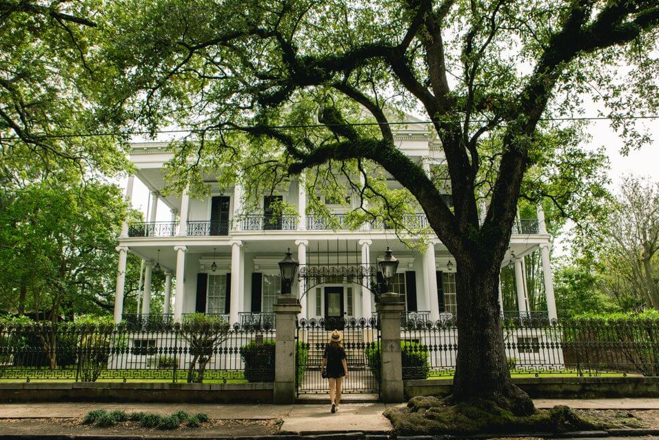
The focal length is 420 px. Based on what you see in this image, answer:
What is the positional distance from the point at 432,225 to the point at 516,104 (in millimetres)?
2625

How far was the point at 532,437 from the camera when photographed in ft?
21.1

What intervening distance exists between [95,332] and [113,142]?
5.50m

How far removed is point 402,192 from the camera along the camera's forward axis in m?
13.0

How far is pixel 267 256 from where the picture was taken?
64.4 ft

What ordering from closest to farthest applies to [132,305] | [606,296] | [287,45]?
[287,45] < [606,296] < [132,305]

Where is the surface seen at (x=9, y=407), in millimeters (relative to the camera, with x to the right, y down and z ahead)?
(-6529, 3831, 8575)

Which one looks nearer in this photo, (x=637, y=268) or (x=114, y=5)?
(x=114, y=5)

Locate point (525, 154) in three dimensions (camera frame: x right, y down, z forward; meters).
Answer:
(3.45, -1.16, 7.49)

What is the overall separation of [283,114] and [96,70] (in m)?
5.22

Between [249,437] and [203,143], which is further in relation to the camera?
[203,143]

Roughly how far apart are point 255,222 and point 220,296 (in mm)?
4234

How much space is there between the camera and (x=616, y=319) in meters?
10.3

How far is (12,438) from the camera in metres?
6.49

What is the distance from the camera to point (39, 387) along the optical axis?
30.0 feet

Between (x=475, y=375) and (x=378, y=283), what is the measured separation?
4.77 m

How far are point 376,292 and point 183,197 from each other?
10.2 m

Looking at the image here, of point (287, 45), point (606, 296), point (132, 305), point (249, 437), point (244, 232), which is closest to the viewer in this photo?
point (249, 437)

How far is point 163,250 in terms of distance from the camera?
62.8 ft

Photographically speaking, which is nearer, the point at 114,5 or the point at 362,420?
the point at 362,420

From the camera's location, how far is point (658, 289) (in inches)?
810

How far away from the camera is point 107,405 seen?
347 inches

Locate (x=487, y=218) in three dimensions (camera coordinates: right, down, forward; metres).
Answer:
(2.86, -0.02, 7.69)
